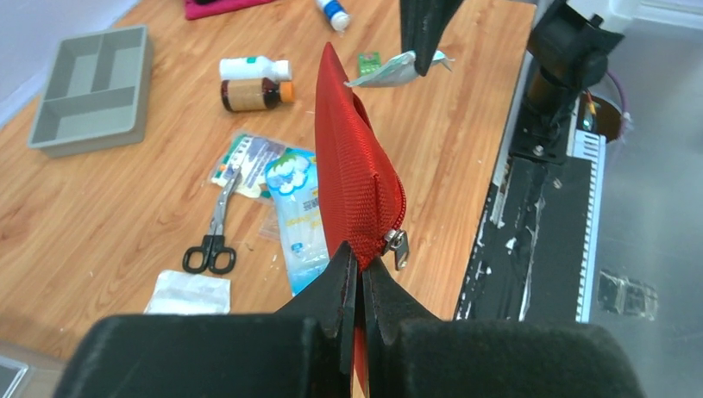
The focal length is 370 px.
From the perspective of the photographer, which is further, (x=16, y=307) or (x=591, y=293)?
(x=16, y=307)

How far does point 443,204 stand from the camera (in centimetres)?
46.0

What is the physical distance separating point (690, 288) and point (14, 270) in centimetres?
77.4

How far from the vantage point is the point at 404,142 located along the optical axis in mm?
511

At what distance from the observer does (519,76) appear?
1.835 feet

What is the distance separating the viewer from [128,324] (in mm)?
34

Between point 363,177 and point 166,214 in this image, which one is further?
point 166,214

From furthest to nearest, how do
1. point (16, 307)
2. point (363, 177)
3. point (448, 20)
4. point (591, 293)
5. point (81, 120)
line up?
point (81, 120), point (16, 307), point (591, 293), point (448, 20), point (363, 177)

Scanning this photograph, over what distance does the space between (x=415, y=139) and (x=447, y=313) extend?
238 mm

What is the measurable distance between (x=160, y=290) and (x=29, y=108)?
0.42 m

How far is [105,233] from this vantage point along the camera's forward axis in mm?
469

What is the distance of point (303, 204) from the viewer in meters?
0.43

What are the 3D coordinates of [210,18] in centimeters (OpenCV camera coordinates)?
(-25.6, -32.7, 67.9)

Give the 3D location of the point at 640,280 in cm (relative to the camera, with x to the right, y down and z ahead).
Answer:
(31.7, 8.9, 39.5)

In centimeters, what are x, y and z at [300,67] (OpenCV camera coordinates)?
(-8.1, -21.0, 59.8)

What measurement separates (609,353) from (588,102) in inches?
23.90

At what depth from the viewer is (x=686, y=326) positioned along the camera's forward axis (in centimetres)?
36.8

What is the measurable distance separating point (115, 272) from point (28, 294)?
0.10 meters

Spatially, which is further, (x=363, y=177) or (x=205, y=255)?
(x=205, y=255)

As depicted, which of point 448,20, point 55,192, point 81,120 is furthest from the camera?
point 81,120

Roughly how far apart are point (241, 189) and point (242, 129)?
0.350 feet

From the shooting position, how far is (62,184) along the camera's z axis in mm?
512

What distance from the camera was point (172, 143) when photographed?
536 mm
